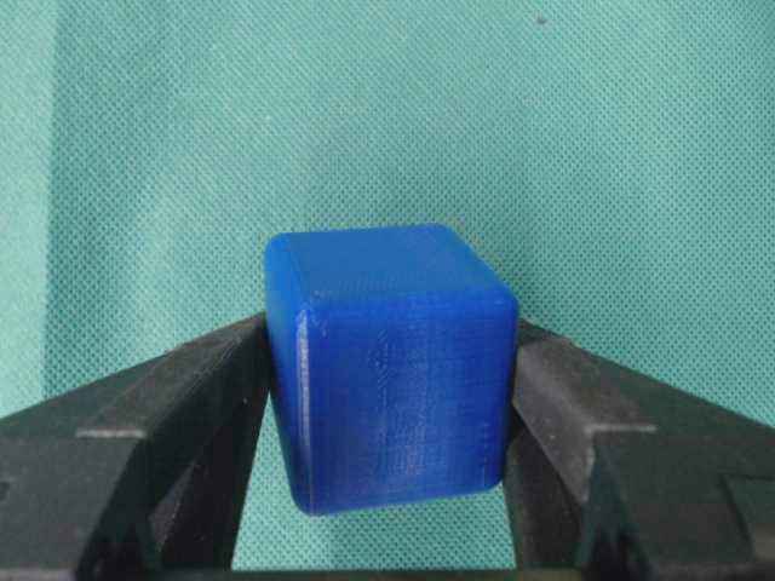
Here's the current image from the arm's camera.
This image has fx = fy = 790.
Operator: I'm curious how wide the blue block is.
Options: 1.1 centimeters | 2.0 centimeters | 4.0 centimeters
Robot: 4.0 centimeters
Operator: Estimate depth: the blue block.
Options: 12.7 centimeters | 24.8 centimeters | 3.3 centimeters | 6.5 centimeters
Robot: 12.7 centimeters
